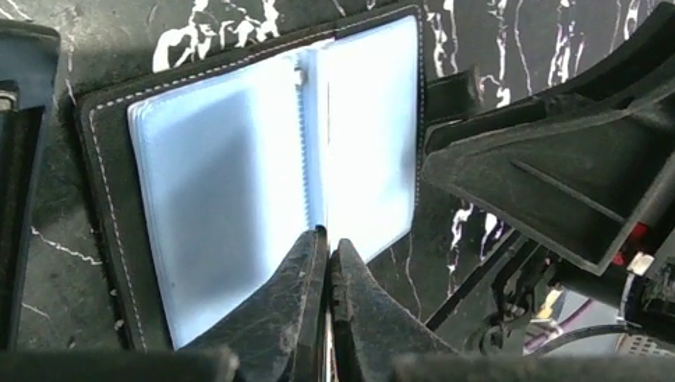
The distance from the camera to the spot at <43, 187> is sixteen centimetres.
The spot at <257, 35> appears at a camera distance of twenty centimetres.
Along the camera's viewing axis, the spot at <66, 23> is fifteen centimetres out.
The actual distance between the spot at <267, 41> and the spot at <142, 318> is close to ten centimetres.
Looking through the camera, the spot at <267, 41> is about twenty centimetres away.
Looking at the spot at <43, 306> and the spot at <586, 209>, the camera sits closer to the spot at <43, 306>.
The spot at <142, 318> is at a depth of nineteen centimetres.
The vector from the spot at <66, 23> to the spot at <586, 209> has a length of nineteen centimetres.
